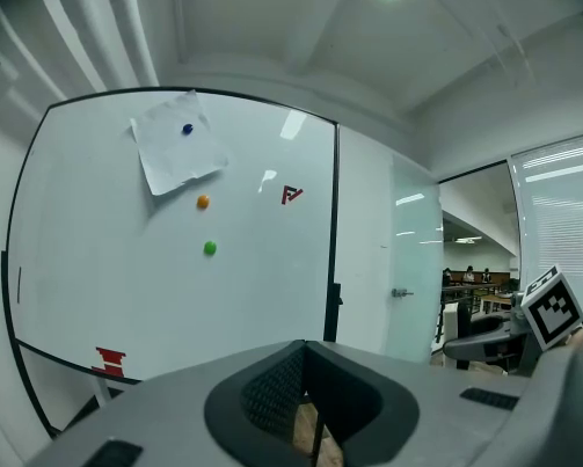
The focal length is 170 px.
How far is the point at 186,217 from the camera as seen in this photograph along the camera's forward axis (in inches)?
16.41

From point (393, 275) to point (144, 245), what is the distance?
172.9cm

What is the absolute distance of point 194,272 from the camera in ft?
1.326

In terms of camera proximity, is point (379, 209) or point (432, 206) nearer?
point (379, 209)

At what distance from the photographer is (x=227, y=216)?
44.7 centimetres

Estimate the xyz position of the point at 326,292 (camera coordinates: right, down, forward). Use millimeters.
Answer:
(103, 176, 495)

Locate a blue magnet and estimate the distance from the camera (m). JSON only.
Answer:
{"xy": [188, 129], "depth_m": 0.438}

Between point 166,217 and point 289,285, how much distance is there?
14.55 inches

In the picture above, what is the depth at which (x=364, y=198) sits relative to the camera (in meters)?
1.470

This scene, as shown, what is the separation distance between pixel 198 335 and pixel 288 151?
0.577 m

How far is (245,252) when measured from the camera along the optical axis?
44.7 centimetres

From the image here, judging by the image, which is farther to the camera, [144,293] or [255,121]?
[255,121]

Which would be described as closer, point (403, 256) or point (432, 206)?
point (403, 256)

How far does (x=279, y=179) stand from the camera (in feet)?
1.648

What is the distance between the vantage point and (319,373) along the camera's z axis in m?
0.076

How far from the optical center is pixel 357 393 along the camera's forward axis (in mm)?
53

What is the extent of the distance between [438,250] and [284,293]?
2.151 meters

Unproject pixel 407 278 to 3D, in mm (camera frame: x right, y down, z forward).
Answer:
(1145, 427, 1479)
